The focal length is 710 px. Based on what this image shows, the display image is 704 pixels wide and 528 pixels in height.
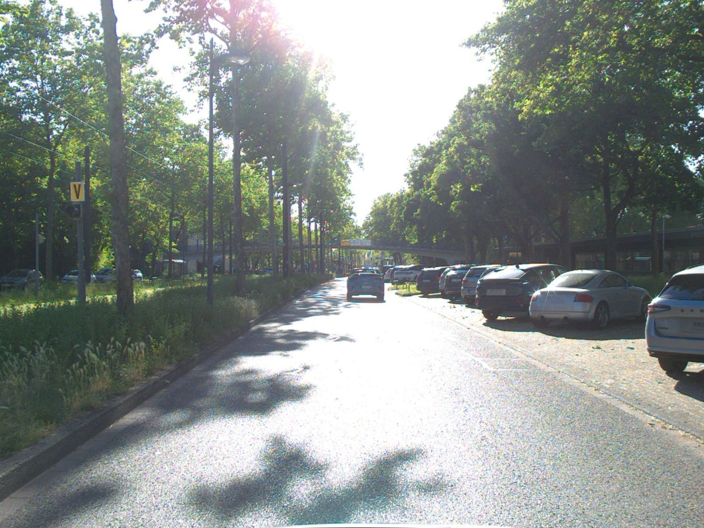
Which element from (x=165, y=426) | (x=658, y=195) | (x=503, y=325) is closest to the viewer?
(x=165, y=426)

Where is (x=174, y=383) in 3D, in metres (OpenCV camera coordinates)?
(-2.31, 1.48, 9.26)

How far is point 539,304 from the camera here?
16835mm

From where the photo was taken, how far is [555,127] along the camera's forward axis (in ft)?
87.4

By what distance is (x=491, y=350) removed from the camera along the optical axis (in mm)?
13673

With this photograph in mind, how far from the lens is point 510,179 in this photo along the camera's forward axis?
30.8 m

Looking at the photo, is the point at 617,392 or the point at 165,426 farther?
the point at 617,392

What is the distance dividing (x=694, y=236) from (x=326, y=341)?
4371 centimetres

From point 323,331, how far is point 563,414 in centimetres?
1009

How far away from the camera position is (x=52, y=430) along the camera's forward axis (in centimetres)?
593

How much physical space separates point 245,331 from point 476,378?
7.41 metres

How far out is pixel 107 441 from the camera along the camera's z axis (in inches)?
249

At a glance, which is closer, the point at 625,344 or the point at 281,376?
the point at 281,376

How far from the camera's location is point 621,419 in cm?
748

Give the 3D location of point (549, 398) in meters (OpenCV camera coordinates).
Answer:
(2.35, 1.53, 8.47)

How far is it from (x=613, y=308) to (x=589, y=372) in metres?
6.79

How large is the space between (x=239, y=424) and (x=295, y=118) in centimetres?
2786

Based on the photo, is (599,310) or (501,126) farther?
(501,126)

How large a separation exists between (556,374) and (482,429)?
420cm

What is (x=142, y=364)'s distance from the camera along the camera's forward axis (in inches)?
342

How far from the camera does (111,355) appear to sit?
27.3ft

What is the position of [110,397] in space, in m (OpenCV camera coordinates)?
(-2.48, 1.31, 7.33)

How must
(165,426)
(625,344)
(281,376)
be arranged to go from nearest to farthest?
(165,426), (281,376), (625,344)
